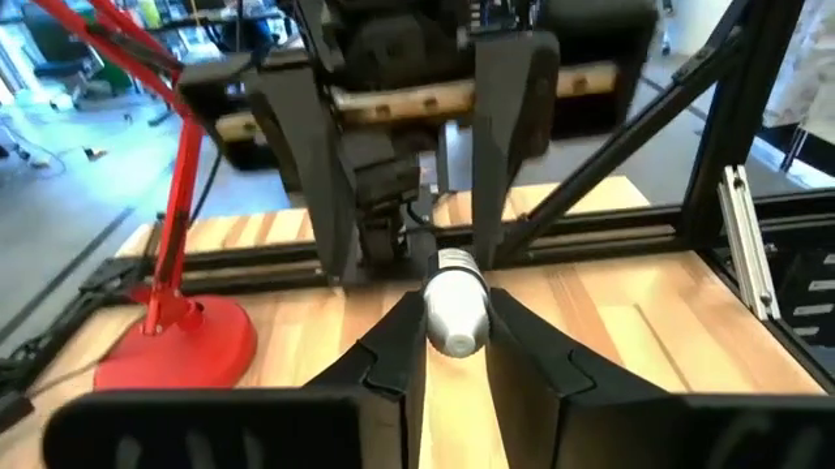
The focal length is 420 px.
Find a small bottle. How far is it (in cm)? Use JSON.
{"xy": [457, 285], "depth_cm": 10.0}
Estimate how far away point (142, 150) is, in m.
3.27
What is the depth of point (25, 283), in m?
1.99
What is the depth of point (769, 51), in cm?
35.5
